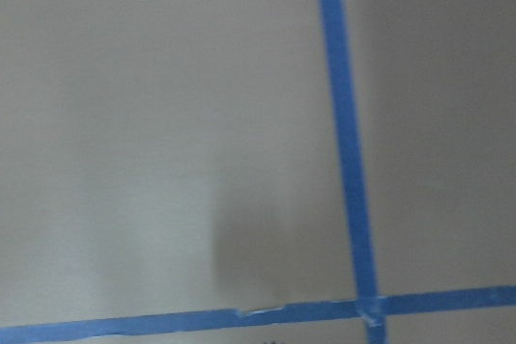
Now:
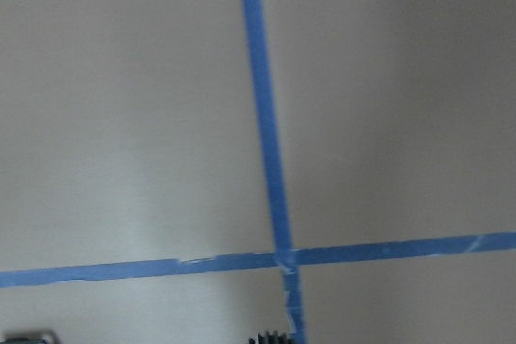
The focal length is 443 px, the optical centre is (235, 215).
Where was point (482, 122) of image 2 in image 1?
[483, 187]
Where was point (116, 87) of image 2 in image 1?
[74, 138]
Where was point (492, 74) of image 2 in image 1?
[494, 133]
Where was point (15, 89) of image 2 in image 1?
out of view
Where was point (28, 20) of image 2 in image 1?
out of view
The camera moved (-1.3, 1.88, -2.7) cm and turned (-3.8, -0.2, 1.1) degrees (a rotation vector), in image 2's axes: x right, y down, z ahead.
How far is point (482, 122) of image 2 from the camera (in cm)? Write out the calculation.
Same point in image 1: (483, 187)
Lens distortion: small
Corrected for the turn = (483, 187) rotated by (3.8, 0.2, -1.1) degrees = (486, 152)
Parallax in y = 152 - 122 = 30 px
Pixels from centre = 152 - 215 = -63 px
Depth = (focal length * move down - pixels from centre * move ahead) / parallax = (443 * 1.88 - (-63) * (-2.7)) / 30 = (832.84 - 170.1) / 30 = 662.74 / 30 = 22.1 cm
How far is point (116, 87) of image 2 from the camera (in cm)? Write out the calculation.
Same point in image 1: (74, 138)
Lens distortion: small
Corrected for the turn = (74, 138) rotated by (3.8, 0.2, -1.1) degrees = (72, 111)
Parallax in x = 72 - 116 = -44 px
Pixels from centre = 72 - 235 = -163 px
Depth = (focal length * move right - pixels from centre * move ahead) / parallax = (443 * (-1.3) - (-163) * (-2.7)) / (-44) = (-575.9 - 440.1) / (-44) = -1016 / (-44) = 23.1 cm
